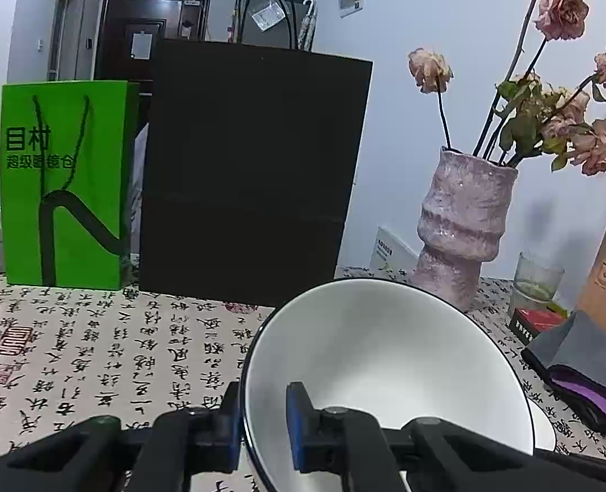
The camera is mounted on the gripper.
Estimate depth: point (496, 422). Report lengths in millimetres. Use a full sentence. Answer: The camera is separated from point (496, 422) by 155 millimetres.
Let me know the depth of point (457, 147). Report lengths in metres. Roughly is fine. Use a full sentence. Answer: Point (457, 147) lies at roughly 1.26 metres from the camera.
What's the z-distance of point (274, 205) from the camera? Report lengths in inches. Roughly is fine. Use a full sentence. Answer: Point (274, 205) appears at a camera distance of 21 inches.
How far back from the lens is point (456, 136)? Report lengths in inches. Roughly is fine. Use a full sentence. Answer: The distance from the camera to point (456, 136) is 50 inches.
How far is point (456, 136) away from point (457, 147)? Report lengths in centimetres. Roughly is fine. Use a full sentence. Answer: The Euclidean distance from point (456, 136) to point (457, 147) measures 4 centimetres.
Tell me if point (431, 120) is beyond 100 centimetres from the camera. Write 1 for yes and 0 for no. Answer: 1
